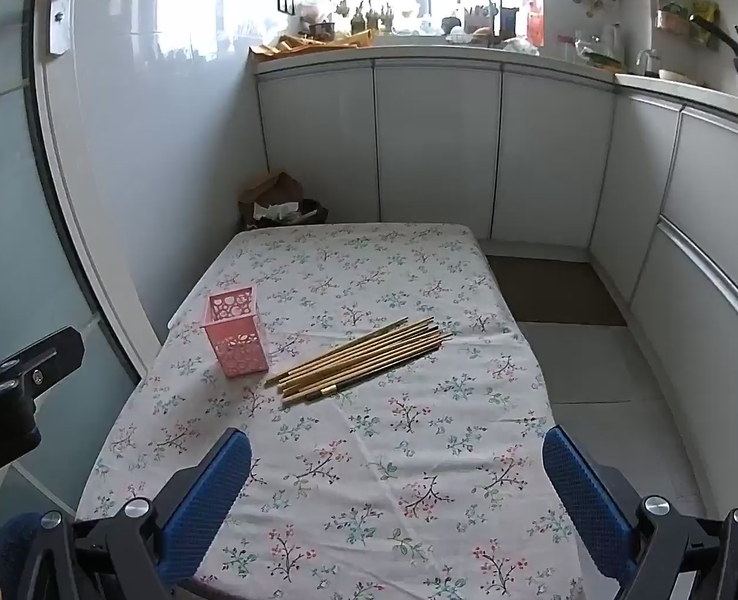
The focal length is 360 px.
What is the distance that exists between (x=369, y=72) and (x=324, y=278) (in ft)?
2.451

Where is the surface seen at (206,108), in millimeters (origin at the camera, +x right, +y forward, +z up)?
(-447, 809, 526)

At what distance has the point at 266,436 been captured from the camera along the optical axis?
40.0 cm

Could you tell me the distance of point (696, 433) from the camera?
50.5 centimetres

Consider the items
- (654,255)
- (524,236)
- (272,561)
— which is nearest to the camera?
(272,561)

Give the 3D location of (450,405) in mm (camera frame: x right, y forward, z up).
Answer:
(99, 419, -129)

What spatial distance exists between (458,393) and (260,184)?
0.909 meters

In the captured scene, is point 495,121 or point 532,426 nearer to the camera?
point 532,426

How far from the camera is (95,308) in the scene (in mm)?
422

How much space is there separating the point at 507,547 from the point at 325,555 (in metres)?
0.174

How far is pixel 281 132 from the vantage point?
1.137 m

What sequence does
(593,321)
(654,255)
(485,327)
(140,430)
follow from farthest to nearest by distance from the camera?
(593,321) > (654,255) > (485,327) > (140,430)

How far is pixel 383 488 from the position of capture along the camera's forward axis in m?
0.336

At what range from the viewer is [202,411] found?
43.4 centimetres

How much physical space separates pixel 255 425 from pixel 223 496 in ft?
1.163

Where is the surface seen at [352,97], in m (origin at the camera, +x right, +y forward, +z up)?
(-0.066, 1.035, 0.659)

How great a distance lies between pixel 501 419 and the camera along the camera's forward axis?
391 millimetres

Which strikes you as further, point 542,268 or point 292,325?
point 542,268

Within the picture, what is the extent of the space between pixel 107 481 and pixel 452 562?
0.427 metres

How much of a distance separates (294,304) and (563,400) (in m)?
0.661

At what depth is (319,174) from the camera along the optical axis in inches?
47.59

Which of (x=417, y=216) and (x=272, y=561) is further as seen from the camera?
(x=417, y=216)

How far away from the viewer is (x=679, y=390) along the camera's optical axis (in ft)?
1.980
